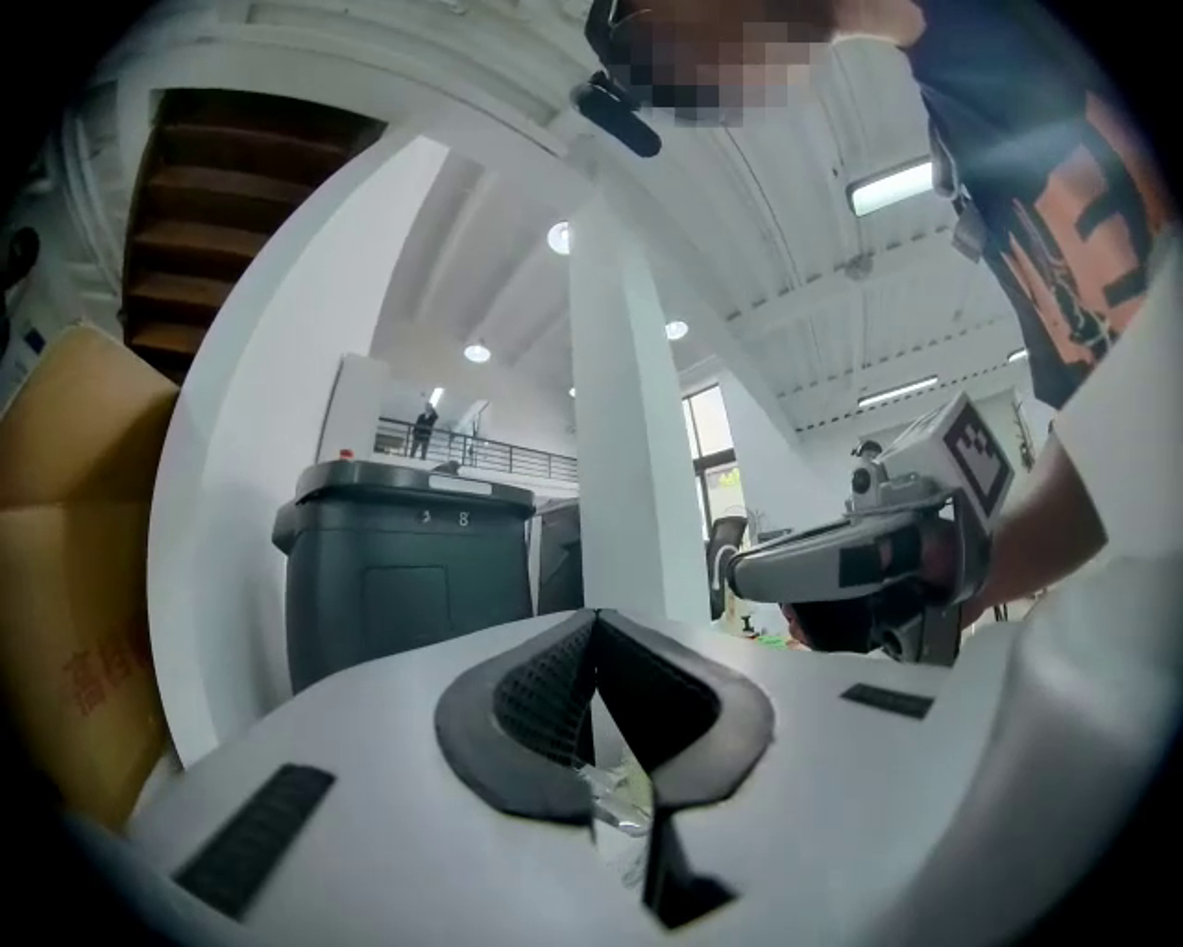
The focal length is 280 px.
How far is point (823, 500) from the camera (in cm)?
389.4
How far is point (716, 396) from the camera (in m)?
5.181
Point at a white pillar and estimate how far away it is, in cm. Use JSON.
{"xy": [638, 507], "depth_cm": 59.7}
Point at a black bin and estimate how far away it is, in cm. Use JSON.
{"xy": [400, 557], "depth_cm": 43.7}
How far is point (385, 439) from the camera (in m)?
4.767
